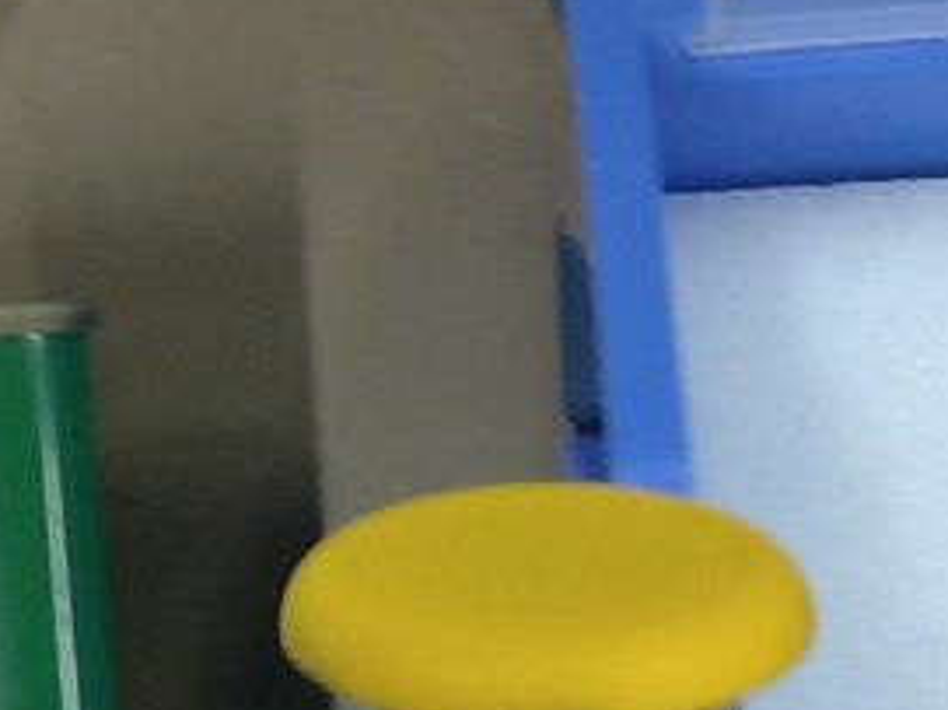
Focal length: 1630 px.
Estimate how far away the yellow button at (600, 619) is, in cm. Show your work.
Actual size ≈ 4.4 cm
Endpoints: (285, 619), (813, 619)
Size in the image = 813 - 285 = 528 px
Distance from the camera = focal length * actual size / size in the image = 1630 * 4.4 / 528 = 13.6 cm
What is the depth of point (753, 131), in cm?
31.3
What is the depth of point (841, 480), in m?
0.34
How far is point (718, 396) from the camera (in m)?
0.34
